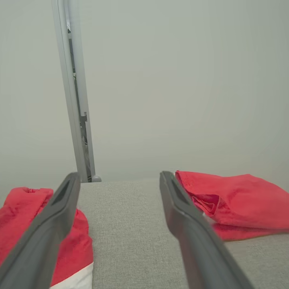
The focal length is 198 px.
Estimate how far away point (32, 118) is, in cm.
72.0
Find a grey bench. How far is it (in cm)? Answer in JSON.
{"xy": [126, 225], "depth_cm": 32.5}
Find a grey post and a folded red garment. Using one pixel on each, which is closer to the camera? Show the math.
Grey post: at (73, 100), depth: about 70.3 cm
Folded red garment: at (254, 209), depth: about 29.6 cm
Comparison: 29.6 < 70.3
Closer to the camera: folded red garment
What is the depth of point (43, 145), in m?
0.755
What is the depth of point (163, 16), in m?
0.604
